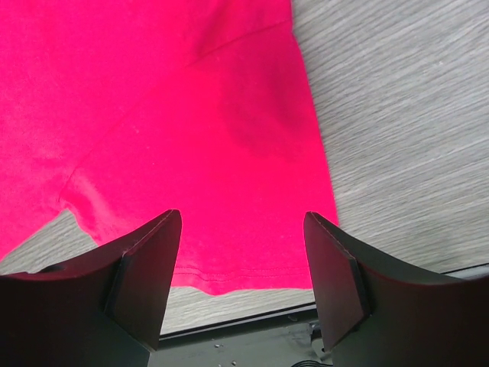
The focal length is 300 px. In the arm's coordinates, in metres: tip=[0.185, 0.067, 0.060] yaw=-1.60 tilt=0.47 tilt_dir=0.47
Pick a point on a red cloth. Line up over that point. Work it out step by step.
Red cloth: at (143, 108)
Where the gripper would land: (259, 177)
Gap right in the image ≈ -0.075 m
Gap up in the image ≈ 0.040 m
Image right, in the arm's axes = (cos(yaw), sin(yaw)) = (cos(-1.60), sin(-1.60)) = (-0.029, -1.000)
Image up, in the arm's axes = (-sin(yaw), cos(yaw)) = (1.000, -0.029)
Move = gap right × image right + gap up × image up = -0.075 × (-0.029, -1.000) + 0.040 × (1.000, -0.029) = (0.042, 0.074) m
New position = tip + move = (0.185, 0.067) + (0.042, 0.074) = (0.227, 0.141) m
Length of the move = √(0.042² + 0.074²) = 0.085 m
Lined up to begin with (within 0.02 m)? 0.085 ≥ 0.02, so no
